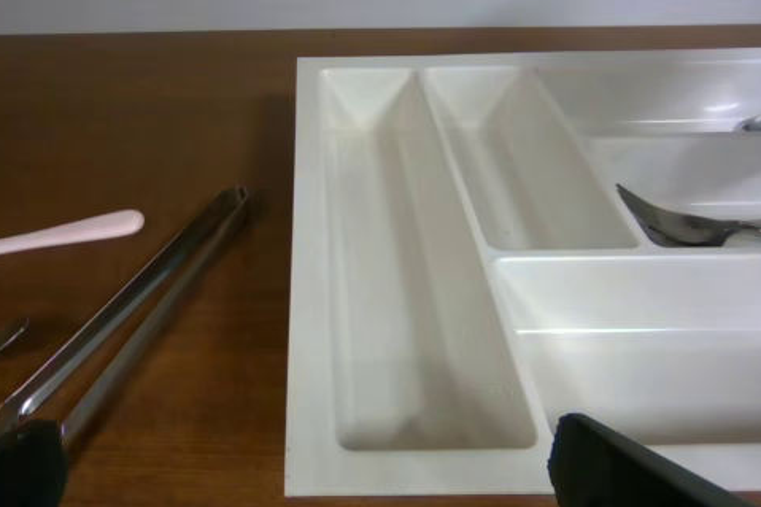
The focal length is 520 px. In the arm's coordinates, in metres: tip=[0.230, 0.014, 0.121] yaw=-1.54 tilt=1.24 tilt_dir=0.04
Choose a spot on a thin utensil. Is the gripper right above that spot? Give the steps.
Thin utensil: pixel (693, 229)
Where the gripper would land: below the picture
Gap right in the picture ≈ 0.238 m
Gap up in the picture ≈ 0.202 m
Picture right, in the arm's axes = (cos(yaw), sin(yaw)) = (cos(-1.54), sin(-1.54)) = (0.031, -1.000)
Picture up, in the arm's axes = (-sin(yaw), cos(yaw)) = (1.000, 0.031)
Move = gap right × picture right + gap up × picture up = 0.238 × (0.031, -1.000) + 0.202 × (1.000, 0.031) = (0.209, -0.232) m
Target = tip + move = (0.230, 0.014) + (0.209, -0.232) = (0.439, -0.218) m
Distance to move = √(0.209² + (-0.232)²) = 0.312 m
Lined up (within 0.02 m)? 0.312 ≥ 0.02, so no
